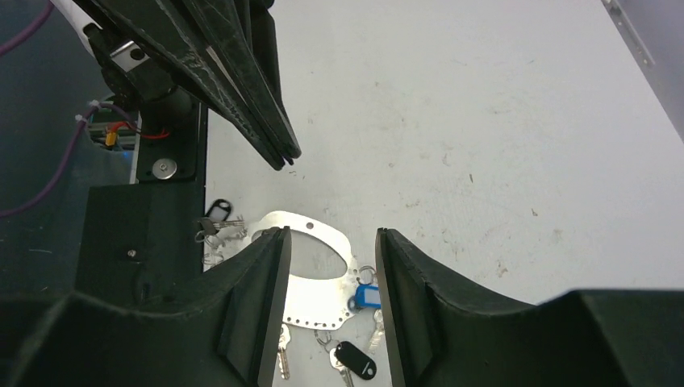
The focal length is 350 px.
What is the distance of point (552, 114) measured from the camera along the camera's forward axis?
1.742 ft

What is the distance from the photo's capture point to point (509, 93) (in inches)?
21.26

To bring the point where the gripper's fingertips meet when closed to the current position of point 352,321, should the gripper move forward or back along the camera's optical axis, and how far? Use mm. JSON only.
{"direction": "forward", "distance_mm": 236}

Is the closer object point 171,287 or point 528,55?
point 171,287

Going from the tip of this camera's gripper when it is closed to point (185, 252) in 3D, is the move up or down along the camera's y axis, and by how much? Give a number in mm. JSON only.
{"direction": "down", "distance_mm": 50}

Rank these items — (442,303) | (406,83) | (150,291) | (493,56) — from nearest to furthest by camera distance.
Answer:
(442,303) → (150,291) → (406,83) → (493,56)

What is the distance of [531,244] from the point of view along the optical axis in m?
0.442

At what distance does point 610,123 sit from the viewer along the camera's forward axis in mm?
535

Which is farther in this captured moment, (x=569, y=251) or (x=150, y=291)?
(x=569, y=251)

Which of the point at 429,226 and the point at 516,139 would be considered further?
the point at 516,139

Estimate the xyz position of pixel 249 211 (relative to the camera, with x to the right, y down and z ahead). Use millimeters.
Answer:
(-109, 23, 426)

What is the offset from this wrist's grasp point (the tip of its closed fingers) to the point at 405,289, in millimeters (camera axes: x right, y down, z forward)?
(21, 8, -55)

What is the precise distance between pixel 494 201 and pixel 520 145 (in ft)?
0.351

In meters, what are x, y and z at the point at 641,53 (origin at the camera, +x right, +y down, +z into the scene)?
(0.538, -0.248, 0.616)

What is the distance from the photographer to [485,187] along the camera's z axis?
46.9cm

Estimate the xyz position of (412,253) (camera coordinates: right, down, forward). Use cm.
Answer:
(2.3, 1.9, 11.0)

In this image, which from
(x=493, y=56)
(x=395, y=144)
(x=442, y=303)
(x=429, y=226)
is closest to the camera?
(x=442, y=303)

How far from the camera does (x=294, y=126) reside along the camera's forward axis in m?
0.481

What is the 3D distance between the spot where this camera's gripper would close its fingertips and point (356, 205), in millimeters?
293

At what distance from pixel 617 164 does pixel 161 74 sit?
2.010ft

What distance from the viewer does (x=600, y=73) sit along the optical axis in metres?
0.576

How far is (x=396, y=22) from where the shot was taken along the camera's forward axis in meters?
0.580

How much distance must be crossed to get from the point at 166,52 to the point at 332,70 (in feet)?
1.458

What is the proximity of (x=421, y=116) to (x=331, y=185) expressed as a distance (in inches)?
6.83

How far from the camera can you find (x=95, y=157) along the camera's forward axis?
434 millimetres

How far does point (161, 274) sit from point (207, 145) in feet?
0.563

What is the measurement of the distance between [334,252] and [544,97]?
41.4 cm
